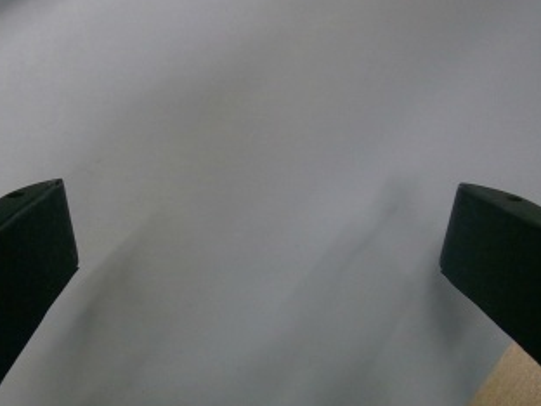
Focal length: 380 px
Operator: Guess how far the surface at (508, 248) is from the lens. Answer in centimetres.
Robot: about 7.6 cm
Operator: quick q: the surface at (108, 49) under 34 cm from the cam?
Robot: yes
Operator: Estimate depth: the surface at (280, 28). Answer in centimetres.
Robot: about 14.4 cm
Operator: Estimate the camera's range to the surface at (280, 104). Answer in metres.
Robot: about 0.131 m
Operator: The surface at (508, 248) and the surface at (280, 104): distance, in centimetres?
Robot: about 8.1 cm
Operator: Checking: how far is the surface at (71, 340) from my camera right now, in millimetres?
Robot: about 98 mm
